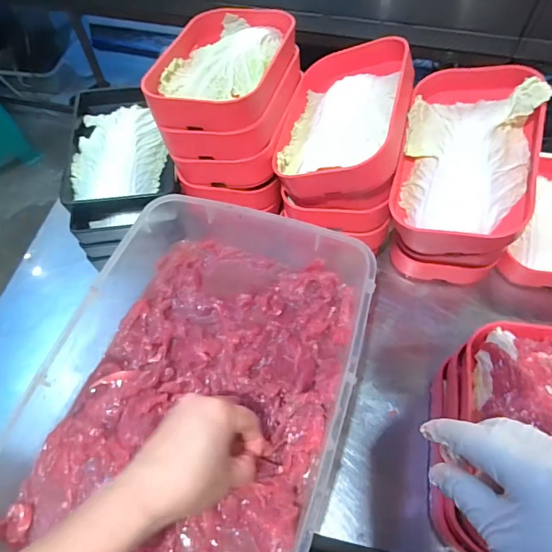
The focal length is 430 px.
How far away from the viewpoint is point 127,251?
0.442 meters

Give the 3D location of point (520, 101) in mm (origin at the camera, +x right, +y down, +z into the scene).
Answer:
(231, -165, 423)

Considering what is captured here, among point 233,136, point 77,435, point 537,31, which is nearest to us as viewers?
point 77,435

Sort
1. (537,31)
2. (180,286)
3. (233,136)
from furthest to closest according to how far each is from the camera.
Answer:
(537,31)
(180,286)
(233,136)

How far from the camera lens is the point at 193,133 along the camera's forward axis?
431mm

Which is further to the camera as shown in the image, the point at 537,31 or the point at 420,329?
the point at 537,31

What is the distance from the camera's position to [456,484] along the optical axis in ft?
0.890

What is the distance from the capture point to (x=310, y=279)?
482 millimetres

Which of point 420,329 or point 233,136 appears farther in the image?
point 420,329

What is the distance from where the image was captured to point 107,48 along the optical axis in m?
1.988

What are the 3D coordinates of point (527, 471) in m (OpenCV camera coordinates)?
(0.129, 0.101, 0.230)

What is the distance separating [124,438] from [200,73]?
0.364 metres

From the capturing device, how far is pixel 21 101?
1.880m

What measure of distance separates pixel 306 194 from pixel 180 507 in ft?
0.995

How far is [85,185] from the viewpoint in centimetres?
50.1

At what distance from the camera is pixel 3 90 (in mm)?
1833

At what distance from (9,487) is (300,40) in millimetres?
1350

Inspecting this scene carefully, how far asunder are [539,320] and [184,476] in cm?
44.1

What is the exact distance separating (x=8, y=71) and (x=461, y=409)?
7.172 ft

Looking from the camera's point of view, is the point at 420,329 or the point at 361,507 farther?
the point at 420,329

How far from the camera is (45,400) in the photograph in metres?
0.378

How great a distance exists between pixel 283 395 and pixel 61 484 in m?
0.210

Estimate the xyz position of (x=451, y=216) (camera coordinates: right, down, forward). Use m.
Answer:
(0.166, -0.057, 0.420)
